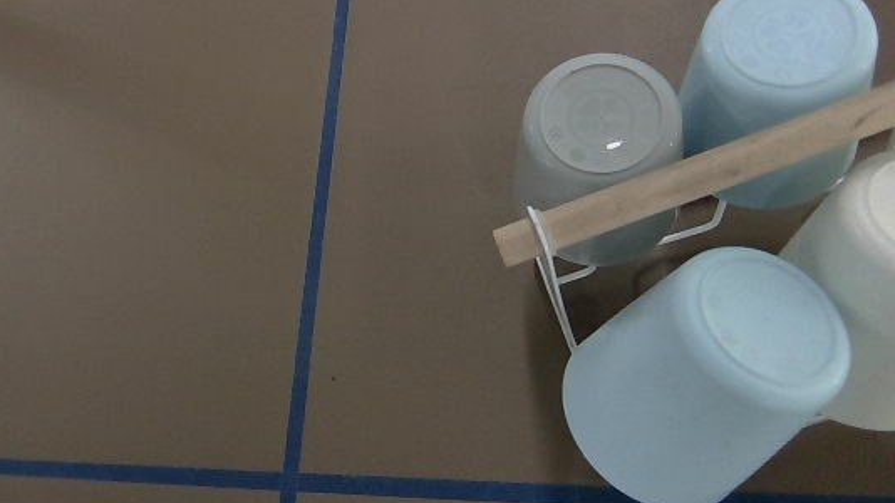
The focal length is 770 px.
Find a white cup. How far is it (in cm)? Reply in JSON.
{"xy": [711, 371], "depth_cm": 23.3}
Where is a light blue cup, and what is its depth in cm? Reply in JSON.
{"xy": [785, 51], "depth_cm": 27.8}
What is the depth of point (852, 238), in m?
0.241
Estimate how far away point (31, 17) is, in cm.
67.9
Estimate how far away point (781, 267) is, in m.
0.254
